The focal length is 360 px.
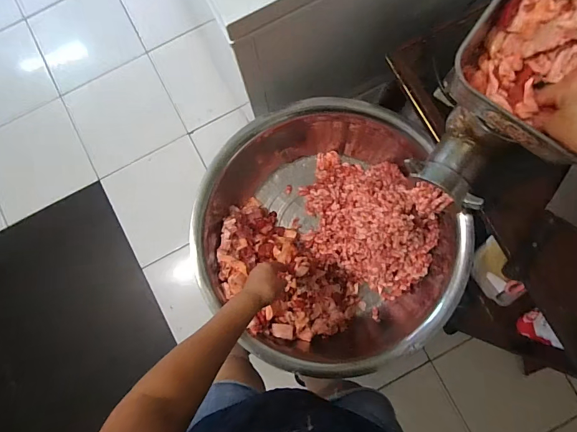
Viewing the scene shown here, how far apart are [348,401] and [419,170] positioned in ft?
1.494

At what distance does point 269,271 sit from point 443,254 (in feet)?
1.486

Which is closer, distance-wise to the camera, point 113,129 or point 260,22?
point 260,22

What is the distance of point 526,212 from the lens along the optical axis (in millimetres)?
653

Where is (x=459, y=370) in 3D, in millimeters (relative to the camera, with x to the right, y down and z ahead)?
(601, 544, 1266)

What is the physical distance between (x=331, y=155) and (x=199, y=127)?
72.1cm

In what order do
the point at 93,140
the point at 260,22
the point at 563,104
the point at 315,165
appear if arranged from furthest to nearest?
the point at 93,140, the point at 315,165, the point at 260,22, the point at 563,104

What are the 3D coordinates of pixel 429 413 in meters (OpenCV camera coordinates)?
(0.511, 0.720, 1.311)

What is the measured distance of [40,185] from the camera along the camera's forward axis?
153.3 centimetres

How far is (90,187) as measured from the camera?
1401 mm

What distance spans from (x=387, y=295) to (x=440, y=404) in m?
0.682

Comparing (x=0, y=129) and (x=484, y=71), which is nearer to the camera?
(x=484, y=71)

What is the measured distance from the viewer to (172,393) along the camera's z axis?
1.357 ft

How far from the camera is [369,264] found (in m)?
0.866

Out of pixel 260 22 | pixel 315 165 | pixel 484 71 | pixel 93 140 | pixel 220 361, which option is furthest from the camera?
pixel 93 140

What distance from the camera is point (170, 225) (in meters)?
1.417

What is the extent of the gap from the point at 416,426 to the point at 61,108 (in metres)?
1.944

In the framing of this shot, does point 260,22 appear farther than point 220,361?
Yes

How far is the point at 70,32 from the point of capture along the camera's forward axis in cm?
152.3

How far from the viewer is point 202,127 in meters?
1.439

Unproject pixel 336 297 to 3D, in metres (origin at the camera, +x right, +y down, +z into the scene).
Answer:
(0.116, 0.196, 0.869)

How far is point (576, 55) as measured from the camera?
16.38 inches

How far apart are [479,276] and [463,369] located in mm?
559
